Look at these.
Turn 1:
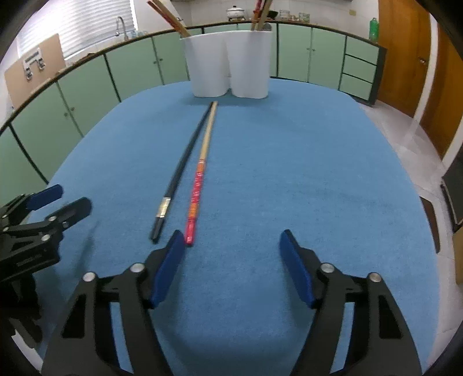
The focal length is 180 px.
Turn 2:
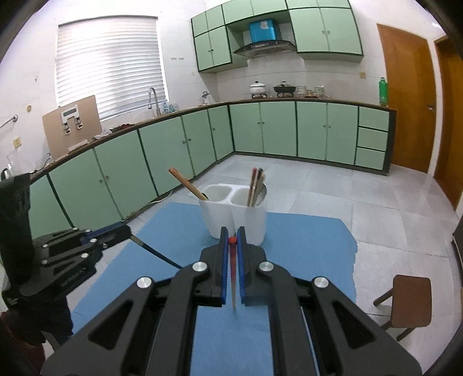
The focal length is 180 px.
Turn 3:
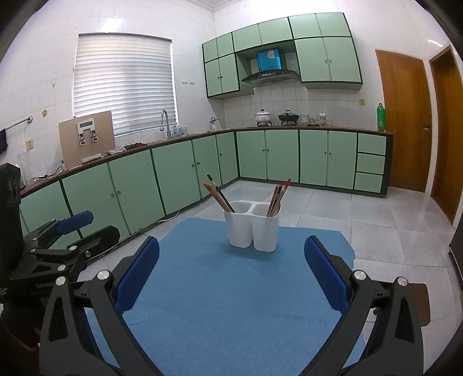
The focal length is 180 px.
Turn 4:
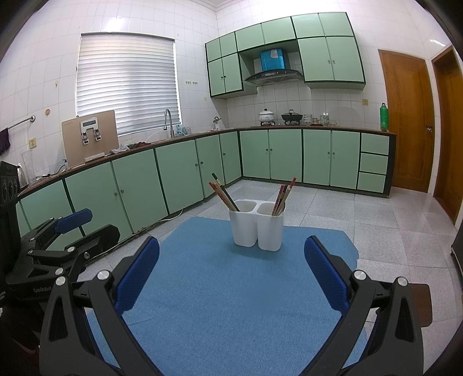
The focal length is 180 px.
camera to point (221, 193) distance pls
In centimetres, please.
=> The camera is 43.4 cm from point (221, 193).
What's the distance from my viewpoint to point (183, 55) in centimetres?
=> It's 201.0 cm away.
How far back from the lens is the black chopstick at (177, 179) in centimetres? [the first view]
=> The camera is 16.6 cm from the black chopstick at (177, 179).
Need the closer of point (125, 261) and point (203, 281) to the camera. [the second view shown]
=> point (203, 281)
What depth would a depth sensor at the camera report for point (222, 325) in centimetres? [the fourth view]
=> Close to 27.3 cm.
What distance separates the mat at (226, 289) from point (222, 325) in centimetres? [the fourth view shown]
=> They're about 9.7 cm apart.
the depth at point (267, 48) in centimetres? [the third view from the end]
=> Maybe 168.4 cm.
